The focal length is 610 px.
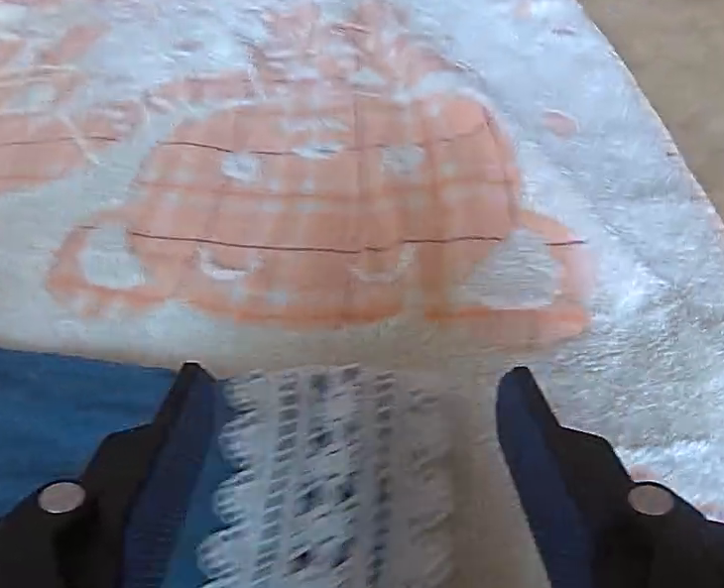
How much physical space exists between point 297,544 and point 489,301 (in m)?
0.125

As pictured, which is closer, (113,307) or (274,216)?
(113,307)

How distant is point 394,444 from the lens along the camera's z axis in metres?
0.167

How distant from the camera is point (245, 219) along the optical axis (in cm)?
29.3

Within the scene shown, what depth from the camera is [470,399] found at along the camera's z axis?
209mm

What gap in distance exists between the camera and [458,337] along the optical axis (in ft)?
0.749

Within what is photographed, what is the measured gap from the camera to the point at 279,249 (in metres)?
0.275

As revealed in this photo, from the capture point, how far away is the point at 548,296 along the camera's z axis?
237 mm

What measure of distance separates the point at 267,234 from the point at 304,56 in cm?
19.2

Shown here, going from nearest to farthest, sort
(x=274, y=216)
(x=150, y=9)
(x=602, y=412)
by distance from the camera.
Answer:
1. (x=602, y=412)
2. (x=274, y=216)
3. (x=150, y=9)

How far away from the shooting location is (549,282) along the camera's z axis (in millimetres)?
242

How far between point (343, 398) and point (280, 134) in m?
0.210

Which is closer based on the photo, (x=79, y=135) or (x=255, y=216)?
(x=255, y=216)

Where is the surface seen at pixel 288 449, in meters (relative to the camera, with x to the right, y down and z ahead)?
(-0.022, 0.046, 0.175)

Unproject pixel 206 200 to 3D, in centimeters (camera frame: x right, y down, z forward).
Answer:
(-8.1, -4.8, 30.6)

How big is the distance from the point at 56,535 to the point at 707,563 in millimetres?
81

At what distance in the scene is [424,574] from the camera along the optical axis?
0.148 meters

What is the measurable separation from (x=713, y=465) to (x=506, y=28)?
0.353 m

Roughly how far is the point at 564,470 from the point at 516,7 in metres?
0.455

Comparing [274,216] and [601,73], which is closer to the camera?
[274,216]

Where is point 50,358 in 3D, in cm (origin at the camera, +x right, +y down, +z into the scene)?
(-12.8, 2.9, 22.7)

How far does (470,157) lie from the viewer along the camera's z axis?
11.76 inches

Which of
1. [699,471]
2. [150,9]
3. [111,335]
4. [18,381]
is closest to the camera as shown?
[699,471]
